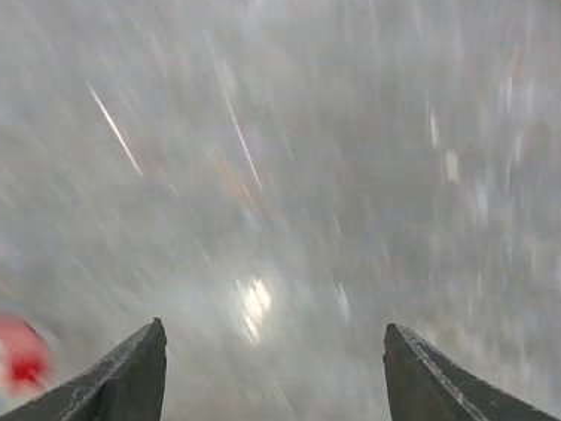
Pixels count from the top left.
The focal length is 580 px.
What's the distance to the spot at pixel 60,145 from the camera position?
427 millimetres
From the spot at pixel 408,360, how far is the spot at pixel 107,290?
312 millimetres
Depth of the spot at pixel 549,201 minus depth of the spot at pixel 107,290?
-55 millimetres
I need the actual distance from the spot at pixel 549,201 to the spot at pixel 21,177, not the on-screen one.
360 millimetres
